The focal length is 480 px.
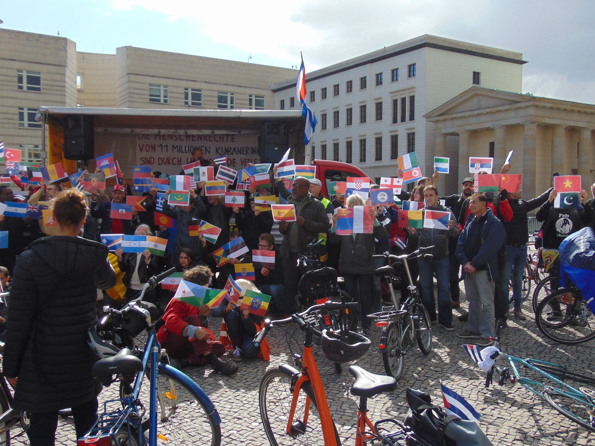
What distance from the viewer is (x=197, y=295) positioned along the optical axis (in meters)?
4.81

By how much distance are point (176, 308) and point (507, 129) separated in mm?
51270

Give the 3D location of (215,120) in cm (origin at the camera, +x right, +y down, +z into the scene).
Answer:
(-171, -211, 996)

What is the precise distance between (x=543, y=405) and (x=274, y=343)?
337cm

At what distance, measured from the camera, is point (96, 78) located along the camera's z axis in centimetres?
4691

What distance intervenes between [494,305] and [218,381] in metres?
3.94

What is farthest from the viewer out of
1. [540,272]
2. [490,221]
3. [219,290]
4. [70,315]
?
[540,272]

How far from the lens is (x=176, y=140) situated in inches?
419

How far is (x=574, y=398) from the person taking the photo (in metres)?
4.13

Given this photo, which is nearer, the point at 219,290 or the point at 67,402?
the point at 67,402

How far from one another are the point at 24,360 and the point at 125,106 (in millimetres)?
45305

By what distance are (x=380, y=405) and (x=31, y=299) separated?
3.17m

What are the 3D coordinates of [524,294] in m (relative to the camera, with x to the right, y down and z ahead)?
(4.38, 1.38, 9.42)

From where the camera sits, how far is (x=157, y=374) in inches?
122

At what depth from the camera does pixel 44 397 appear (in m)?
2.67

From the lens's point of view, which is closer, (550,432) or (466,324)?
(550,432)

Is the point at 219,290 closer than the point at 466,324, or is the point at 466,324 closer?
the point at 219,290

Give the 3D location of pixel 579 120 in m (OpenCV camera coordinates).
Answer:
(28.55, -10.35, 50.20)

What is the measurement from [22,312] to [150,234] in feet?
18.9

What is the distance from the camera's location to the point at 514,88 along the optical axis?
2639 inches

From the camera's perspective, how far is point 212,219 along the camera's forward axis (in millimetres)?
8513

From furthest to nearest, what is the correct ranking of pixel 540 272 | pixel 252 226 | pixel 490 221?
1. pixel 540 272
2. pixel 252 226
3. pixel 490 221

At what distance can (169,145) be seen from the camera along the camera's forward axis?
1063cm
